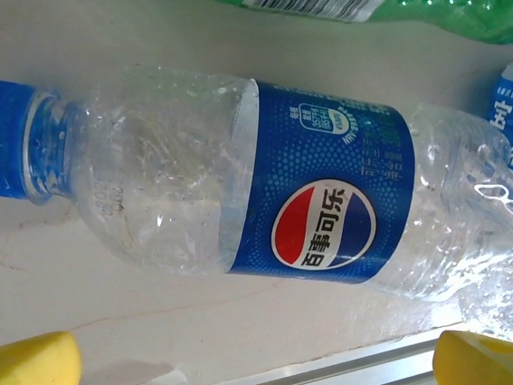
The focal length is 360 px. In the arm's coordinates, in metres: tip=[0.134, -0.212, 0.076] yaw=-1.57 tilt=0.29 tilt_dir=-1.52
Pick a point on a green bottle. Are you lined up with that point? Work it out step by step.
Green bottle: at (494, 22)
Spot straight below the gripper: (212, 242)
Offset right in the picture ~ 0.108 m
Offset up in the picture ~ 0.080 m
Picture right, in the arm's axes = (cos(yaw), sin(yaw)) = (cos(-1.57), sin(-1.57)) = (0.001, -1.000)
Picture up, in the arm's axes = (-sin(yaw), cos(yaw)) = (1.000, 0.001)
Move = offset right * picture right + offset up * picture up = 0.108 * (0.001, -1.000) + 0.080 * (1.000, 0.001) = (0.080, -0.108) m
New position = tip + move = (0.134, -0.212) + (0.080, -0.108) = (0.214, -0.320) m
Length of the move = sqrt(0.080**2 + (-0.108)**2) = 0.134 m
Lined up (within 0.02 m)? 0.134 >= 0.02, so no
